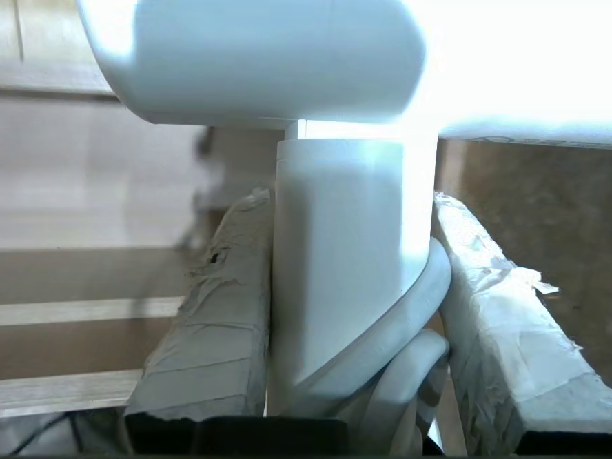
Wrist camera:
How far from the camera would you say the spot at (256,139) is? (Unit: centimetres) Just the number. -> 46.4
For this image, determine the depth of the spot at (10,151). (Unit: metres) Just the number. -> 0.417
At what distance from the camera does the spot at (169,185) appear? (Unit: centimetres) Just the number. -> 45.6
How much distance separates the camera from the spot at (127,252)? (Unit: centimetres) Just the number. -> 44.7
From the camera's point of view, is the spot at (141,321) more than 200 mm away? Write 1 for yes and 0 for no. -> 1
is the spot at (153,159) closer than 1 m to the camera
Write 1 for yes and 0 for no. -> 1
